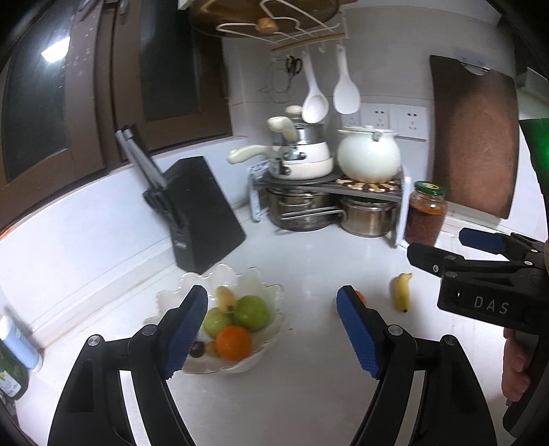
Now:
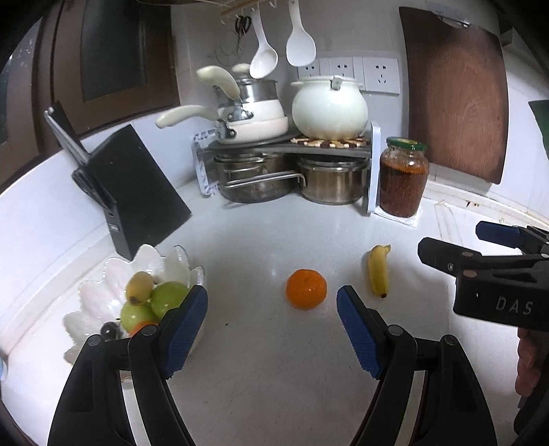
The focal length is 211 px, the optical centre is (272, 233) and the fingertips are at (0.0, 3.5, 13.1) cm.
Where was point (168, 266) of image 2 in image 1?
[243, 283]
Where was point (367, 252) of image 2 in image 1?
[394, 278]
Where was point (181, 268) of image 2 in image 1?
[256, 285]
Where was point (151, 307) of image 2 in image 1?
[233, 315]
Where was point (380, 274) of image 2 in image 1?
[403, 295]
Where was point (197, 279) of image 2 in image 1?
[274, 295]
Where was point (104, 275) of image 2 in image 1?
[180, 287]
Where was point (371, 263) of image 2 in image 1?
[397, 287]
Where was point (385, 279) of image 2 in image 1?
[407, 299]
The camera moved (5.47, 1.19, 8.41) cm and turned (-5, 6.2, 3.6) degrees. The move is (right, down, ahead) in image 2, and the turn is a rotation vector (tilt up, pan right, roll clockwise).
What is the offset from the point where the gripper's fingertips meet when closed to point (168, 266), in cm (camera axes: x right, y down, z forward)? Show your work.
Same point in image 1: (243, 283)
Lens distortion: too large to triangulate
Depth ≈ 24.6 cm
Right of the camera ≈ -13.2 cm
Down from the camera ≈ 4.3 cm
From the fingertips = (right, down, depth) − fingertips = (-13.2, 4.3, 24.6) − (0.0, 3.5, 13.1) = (-13.2, 0.8, 11.5) cm
Would the fingertips close on that exact spot? no
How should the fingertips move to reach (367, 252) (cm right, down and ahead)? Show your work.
Same point in image 1: (394, 278)
Lens distortion: too large to triangulate
Depth ≈ 29.6 cm
Right of the camera ≈ 14.5 cm
Down from the camera ≈ 2.9 cm
From the fingertips = (right, down, depth) − fingertips = (14.5, 2.9, 29.6) − (0.0, 3.5, 13.1) = (14.5, -0.6, 16.5) cm
Would the fingertips close on that exact spot? no
